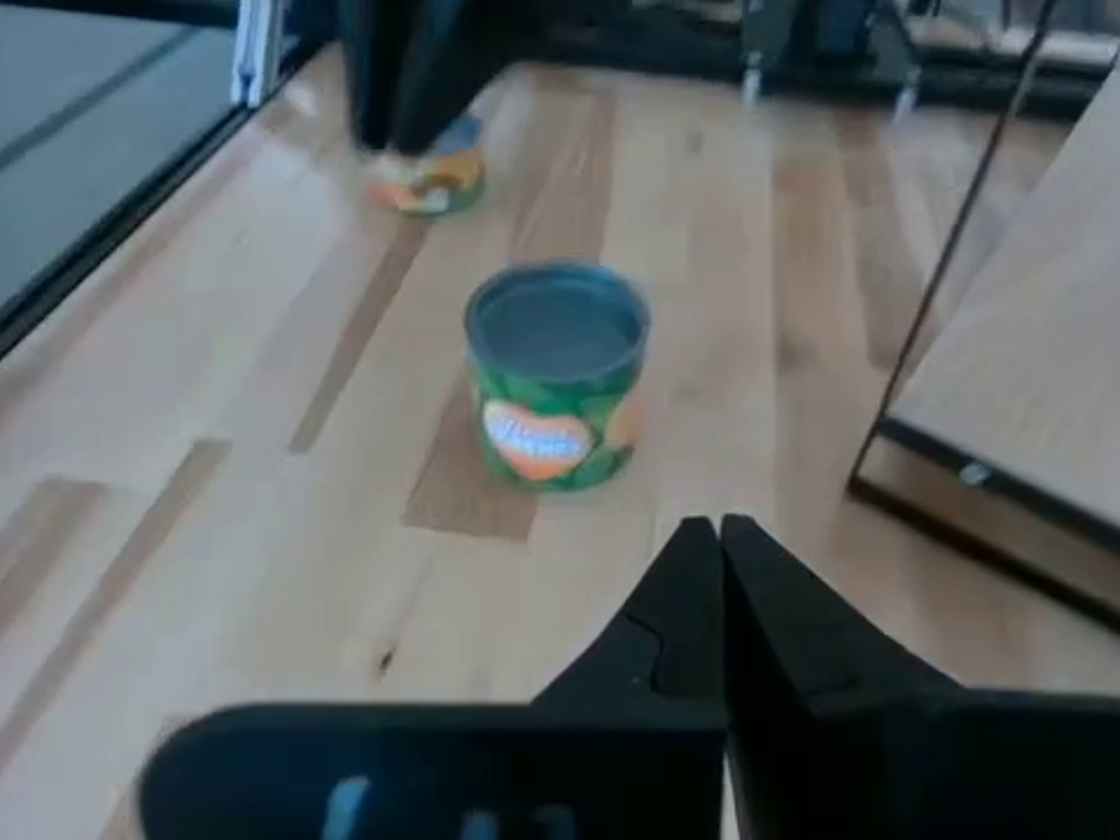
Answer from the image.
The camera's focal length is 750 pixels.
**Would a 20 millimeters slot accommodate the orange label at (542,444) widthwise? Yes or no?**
No.

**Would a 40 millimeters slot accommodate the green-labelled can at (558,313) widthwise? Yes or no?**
No.

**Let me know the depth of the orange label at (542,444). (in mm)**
260 millimeters from the camera.

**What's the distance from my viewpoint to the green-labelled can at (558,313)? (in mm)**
Somewhere near 261 millimeters.

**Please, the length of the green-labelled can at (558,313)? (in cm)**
Probably 8.1 centimeters.

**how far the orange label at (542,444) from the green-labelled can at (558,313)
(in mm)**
46 millimeters or so.

